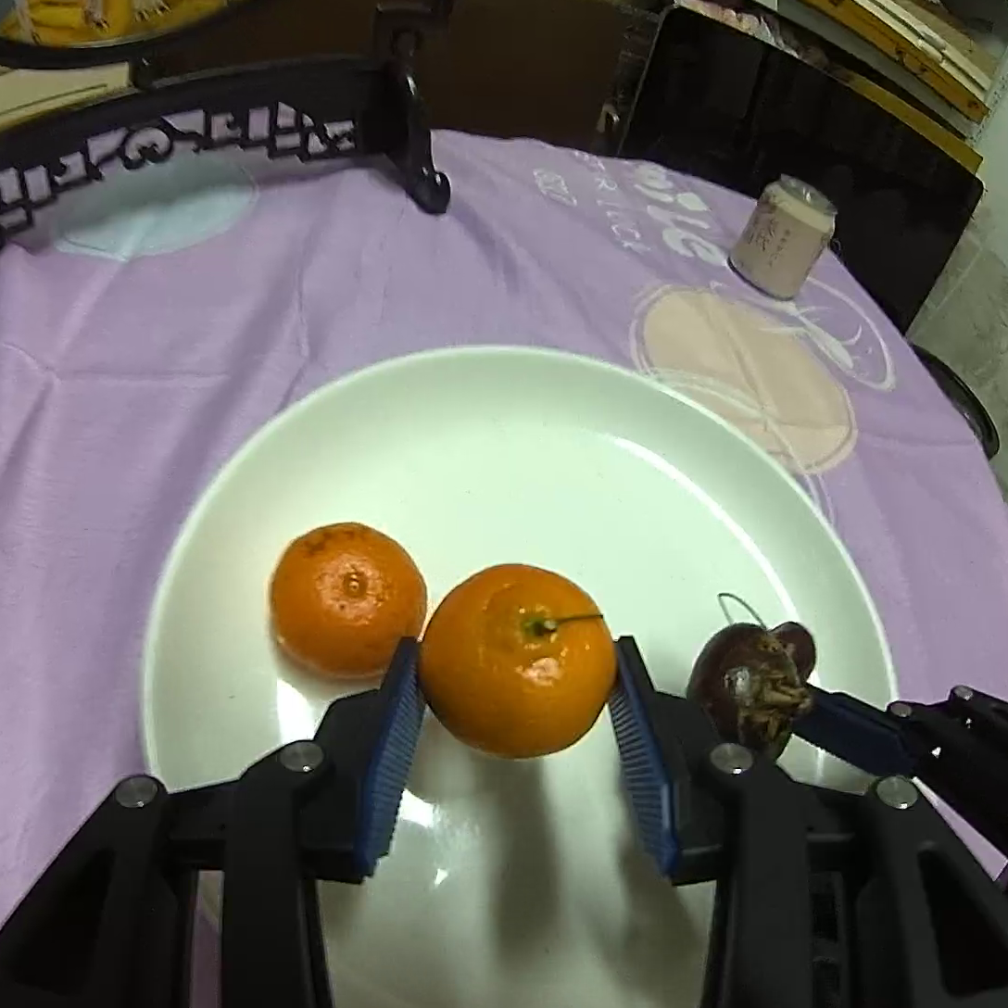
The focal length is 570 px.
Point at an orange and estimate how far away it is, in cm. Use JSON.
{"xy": [516, 650], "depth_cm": 10.0}
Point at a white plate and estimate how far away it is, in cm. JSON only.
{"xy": [516, 947], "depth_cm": 12.8}
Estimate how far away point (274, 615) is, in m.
0.145
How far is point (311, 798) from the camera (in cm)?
6.9
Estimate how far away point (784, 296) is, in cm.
39.9
